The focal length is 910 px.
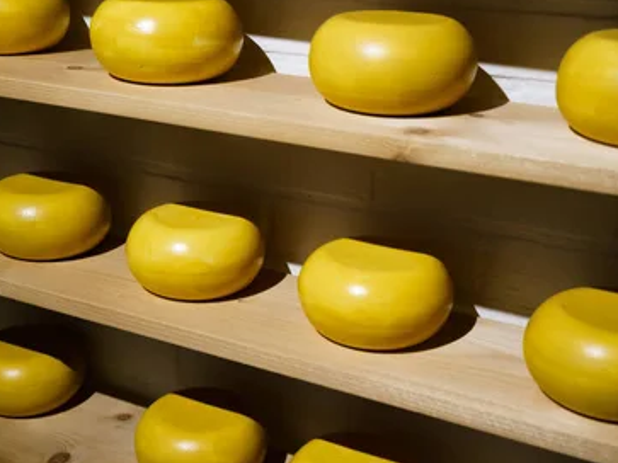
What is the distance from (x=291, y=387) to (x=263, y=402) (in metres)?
0.07

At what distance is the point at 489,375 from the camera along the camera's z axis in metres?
1.12

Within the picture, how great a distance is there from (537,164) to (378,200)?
41cm

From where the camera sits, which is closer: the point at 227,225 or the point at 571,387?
the point at 571,387

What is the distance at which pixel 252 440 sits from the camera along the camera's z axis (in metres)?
1.35

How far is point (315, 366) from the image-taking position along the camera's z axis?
112 cm

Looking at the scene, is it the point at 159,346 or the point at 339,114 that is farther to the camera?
the point at 159,346

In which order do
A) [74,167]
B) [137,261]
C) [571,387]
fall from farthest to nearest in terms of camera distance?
[74,167], [137,261], [571,387]

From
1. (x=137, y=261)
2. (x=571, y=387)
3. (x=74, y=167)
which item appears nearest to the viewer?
(x=571, y=387)

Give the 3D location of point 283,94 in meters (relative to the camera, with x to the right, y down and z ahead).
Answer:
(-0.03, -0.17, 1.15)

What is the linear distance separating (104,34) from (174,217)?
0.28 m

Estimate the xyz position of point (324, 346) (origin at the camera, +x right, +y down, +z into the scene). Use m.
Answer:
(0.02, 0.15, 1.16)

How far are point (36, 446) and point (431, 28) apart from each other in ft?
2.99

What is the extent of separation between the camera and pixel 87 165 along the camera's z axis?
152 centimetres

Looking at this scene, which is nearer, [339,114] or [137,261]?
[339,114]

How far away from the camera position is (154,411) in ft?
4.56

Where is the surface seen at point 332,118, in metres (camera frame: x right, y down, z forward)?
(0.03, -0.13, 1.05)

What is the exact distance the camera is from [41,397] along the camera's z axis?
1492mm

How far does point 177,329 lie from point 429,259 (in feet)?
1.12

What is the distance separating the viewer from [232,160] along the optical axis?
1.39m

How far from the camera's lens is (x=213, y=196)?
1430 millimetres

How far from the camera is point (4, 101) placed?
1568 millimetres

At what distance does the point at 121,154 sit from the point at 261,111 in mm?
489
